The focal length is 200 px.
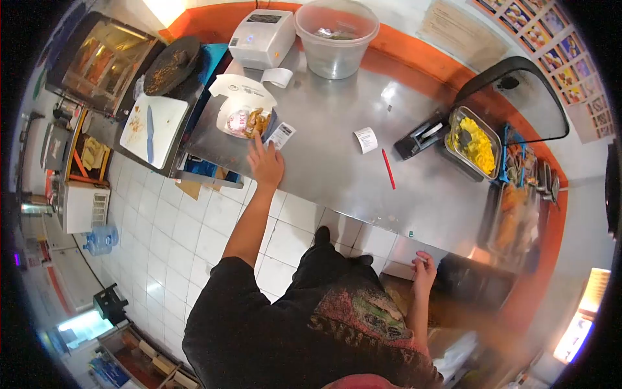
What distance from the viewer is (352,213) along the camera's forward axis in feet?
2.16

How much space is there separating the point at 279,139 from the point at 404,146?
0.42 metres

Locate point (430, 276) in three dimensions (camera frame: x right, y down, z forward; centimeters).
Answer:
(31.2, 23.8, 44.4)

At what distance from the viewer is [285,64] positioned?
2.267ft

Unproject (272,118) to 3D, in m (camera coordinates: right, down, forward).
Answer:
(-0.147, -0.240, 0.640)

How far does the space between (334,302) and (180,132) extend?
0.80m

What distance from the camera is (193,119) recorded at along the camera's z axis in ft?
2.17

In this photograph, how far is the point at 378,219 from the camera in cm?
63.4

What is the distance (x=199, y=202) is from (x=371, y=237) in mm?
1424

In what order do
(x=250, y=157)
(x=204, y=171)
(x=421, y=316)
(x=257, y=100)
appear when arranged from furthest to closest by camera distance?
1. (x=204, y=171)
2. (x=257, y=100)
3. (x=250, y=157)
4. (x=421, y=316)

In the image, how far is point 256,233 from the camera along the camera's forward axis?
1.620ft

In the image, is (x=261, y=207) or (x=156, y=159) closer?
(x=261, y=207)

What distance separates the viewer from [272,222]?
1452 millimetres

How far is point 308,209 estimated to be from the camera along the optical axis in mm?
1509

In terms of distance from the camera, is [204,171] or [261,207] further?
[204,171]

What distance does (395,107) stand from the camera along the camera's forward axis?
108.5 cm

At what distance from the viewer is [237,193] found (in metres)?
1.45

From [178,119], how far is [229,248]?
60.3cm

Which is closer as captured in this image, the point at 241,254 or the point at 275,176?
the point at 241,254

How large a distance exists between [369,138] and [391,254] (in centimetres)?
115.2

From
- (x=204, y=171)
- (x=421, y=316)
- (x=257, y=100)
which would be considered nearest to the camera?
(x=421, y=316)

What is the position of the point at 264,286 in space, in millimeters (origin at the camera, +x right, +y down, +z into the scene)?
(-424, 785, 1449)

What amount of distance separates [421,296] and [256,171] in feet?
1.91
